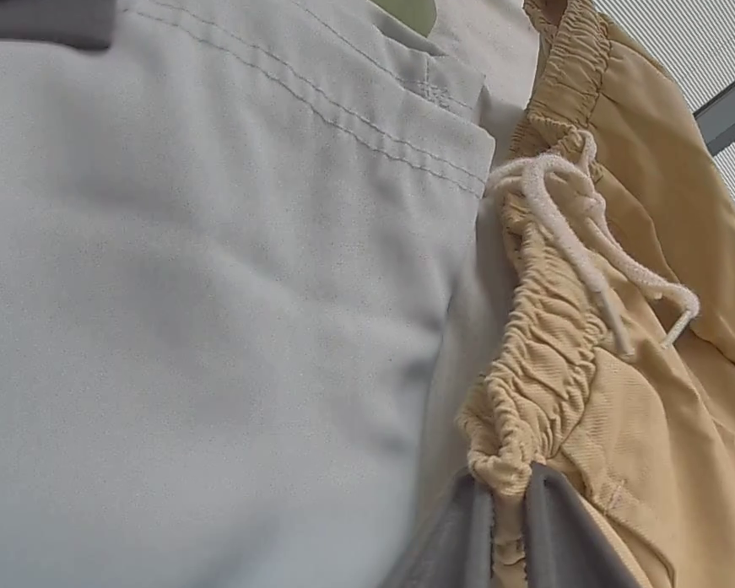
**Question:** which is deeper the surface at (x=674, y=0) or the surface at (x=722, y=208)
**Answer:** The surface at (x=674, y=0).

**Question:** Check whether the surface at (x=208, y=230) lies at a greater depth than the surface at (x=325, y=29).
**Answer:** No.

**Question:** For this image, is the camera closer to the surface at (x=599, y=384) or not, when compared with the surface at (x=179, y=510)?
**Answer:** No.

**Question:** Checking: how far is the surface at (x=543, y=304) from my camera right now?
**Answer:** 0.101 m.

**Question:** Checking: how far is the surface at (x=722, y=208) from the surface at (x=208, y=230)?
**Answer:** 0.201 m.

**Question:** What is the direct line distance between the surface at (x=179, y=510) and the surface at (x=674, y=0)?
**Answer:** 1.384 m.

